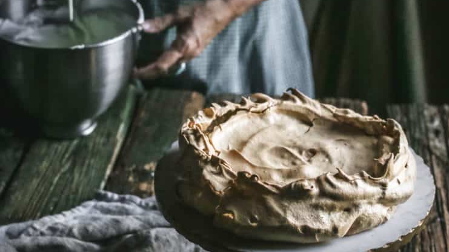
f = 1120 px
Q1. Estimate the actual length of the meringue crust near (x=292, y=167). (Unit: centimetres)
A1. 24.5 centimeters

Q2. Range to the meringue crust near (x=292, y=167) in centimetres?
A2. 117.4 centimeters

